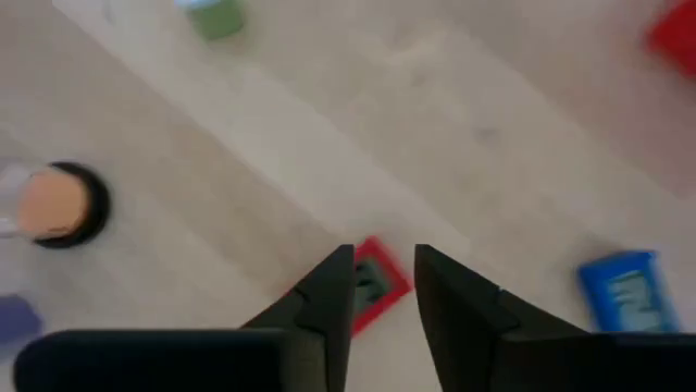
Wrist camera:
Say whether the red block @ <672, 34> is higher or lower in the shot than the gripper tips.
higher
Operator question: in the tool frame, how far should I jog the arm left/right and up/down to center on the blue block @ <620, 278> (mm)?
right by 133 millimeters / down by 49 millimeters
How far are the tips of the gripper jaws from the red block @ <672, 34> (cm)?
approx. 22.3 centimeters
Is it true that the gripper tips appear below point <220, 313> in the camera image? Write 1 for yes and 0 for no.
0
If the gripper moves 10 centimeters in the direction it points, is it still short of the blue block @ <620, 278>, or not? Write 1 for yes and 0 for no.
0
